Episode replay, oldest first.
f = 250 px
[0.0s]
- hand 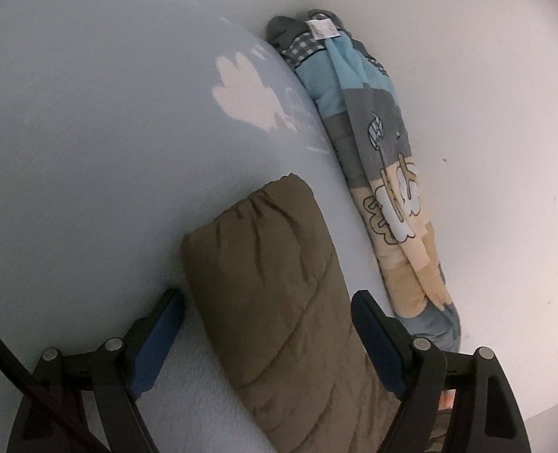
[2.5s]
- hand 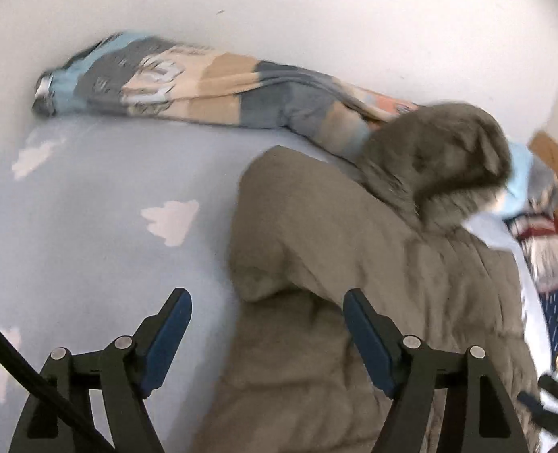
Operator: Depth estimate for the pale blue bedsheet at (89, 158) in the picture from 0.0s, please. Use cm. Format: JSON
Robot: {"estimate_cm": 8.4}
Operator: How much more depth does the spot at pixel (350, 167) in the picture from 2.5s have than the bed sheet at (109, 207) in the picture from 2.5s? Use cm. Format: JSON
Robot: {"estimate_cm": 22.3}
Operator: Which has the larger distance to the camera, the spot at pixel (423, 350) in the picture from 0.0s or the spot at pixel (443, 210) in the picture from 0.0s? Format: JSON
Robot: {"estimate": "spot at pixel (443, 210) in the picture from 0.0s"}
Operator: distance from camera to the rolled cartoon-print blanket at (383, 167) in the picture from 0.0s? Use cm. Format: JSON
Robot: {"estimate_cm": 38.8}
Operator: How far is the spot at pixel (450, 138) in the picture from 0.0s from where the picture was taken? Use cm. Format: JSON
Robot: {"estimate_cm": 68.3}
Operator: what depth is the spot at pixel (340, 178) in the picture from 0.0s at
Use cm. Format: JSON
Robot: {"estimate_cm": 39.6}
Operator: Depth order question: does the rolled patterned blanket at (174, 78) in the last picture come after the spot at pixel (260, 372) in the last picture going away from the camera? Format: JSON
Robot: {"estimate": true}
